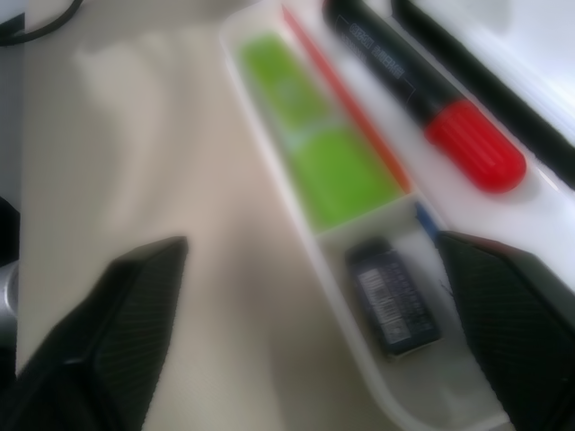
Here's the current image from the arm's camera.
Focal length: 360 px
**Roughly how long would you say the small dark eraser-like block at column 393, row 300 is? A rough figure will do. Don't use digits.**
four centimetres

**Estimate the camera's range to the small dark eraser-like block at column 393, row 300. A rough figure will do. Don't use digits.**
ten centimetres

